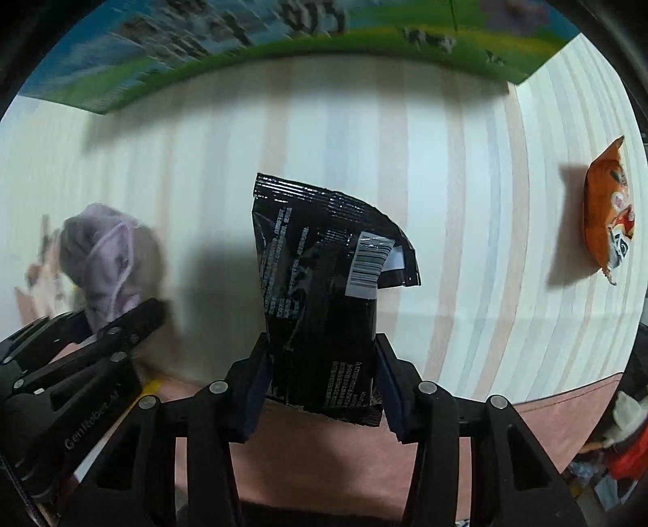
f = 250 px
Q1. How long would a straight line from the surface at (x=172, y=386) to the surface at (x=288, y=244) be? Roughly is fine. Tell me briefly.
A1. Just about 139 millimetres.

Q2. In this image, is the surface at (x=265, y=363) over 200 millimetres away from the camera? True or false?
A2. false

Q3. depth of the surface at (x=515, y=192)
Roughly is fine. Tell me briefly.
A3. Roughly 91 millimetres from the viewpoint.

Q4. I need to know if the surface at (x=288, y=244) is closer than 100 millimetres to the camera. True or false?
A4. true

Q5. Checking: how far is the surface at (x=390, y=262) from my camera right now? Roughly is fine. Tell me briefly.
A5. I'd say 91 millimetres.

